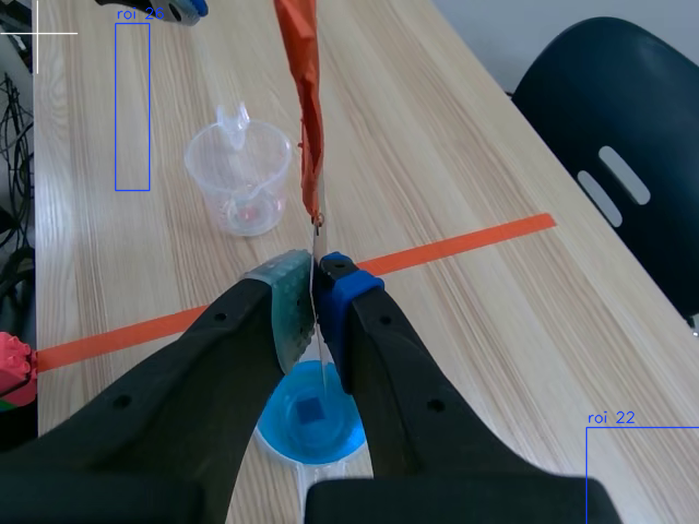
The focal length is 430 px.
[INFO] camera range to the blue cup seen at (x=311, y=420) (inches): 13.6
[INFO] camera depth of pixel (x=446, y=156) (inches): 20.8
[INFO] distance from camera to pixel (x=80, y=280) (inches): 15.9
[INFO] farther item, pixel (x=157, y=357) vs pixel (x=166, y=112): pixel (x=166, y=112)
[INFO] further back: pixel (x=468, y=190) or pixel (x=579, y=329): pixel (x=468, y=190)
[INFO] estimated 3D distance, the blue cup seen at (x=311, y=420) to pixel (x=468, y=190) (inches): 12.3
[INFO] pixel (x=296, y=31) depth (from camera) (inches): 3.6
